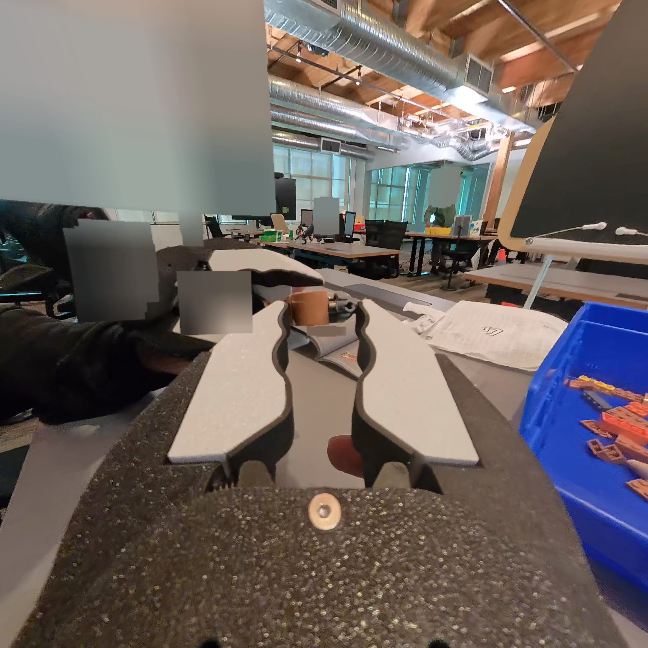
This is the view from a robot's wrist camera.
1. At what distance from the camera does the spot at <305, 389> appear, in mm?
The spot at <305, 389> sits about 330 mm away.
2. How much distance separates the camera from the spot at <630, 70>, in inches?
About 16.4 in.
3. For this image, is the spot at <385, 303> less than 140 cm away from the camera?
Yes
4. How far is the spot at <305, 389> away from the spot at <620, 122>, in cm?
Looks like 61.5 cm.
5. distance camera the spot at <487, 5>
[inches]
127.8 in or so.
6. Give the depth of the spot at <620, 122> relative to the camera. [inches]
Estimated at 16.2 in.
